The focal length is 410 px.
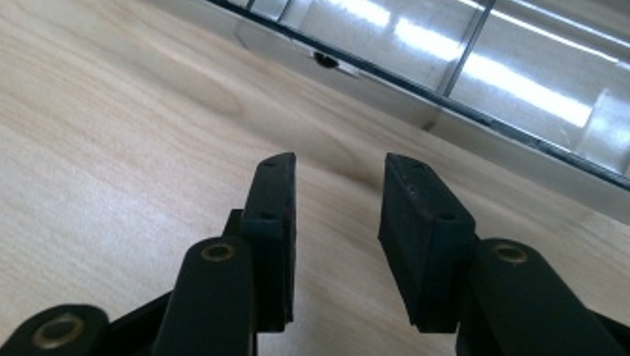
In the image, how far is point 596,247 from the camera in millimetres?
125

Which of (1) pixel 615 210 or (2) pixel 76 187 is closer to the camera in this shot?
(1) pixel 615 210

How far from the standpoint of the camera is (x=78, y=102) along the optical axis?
0.14 meters

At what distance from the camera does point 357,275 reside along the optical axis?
0.13 meters

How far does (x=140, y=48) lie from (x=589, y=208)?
157mm

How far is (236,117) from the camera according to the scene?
0.454 feet

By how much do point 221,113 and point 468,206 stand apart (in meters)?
0.09

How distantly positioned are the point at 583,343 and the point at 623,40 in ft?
0.38

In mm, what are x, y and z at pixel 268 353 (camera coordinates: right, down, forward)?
(-15, 57, 133)

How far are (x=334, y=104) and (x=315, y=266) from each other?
53 mm

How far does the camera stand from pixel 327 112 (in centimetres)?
13.6

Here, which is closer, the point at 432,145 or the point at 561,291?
the point at 561,291

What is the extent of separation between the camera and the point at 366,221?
13.2cm

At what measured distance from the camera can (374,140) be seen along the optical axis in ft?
0.44

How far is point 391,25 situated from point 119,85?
9.7cm

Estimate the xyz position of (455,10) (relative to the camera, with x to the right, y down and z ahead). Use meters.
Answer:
(0.045, -0.055, 0.133)

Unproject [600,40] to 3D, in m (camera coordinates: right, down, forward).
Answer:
(0.089, -0.043, 0.128)

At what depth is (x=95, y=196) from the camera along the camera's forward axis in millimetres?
142

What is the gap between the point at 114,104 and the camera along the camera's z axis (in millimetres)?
143

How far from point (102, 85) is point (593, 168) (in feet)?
0.49

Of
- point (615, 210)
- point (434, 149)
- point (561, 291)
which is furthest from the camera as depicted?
point (434, 149)

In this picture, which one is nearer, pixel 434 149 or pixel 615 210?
pixel 615 210

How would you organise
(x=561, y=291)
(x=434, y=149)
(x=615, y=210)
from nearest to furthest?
1. (x=561, y=291)
2. (x=615, y=210)
3. (x=434, y=149)
